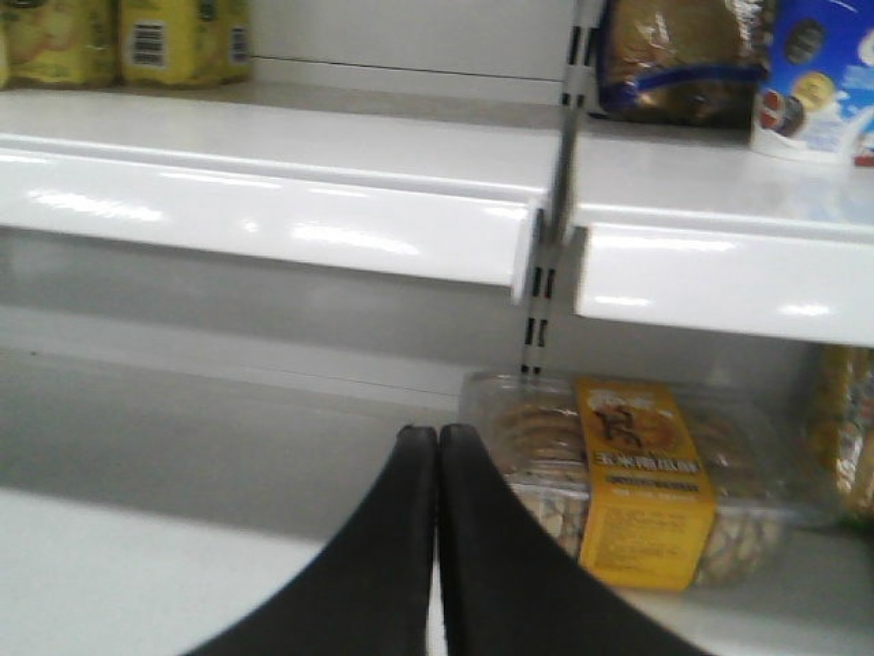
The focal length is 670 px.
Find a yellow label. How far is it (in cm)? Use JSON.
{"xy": [653, 504], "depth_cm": 41.0}
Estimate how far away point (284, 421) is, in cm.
64.5
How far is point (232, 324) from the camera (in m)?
0.688
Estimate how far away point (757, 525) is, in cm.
41.7
